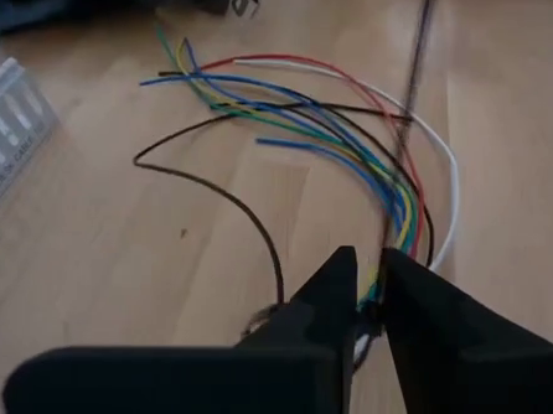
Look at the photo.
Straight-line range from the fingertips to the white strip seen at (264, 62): 9.8 in.
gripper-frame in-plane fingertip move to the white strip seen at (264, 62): Left 2.5 in, then up 1.8 in.
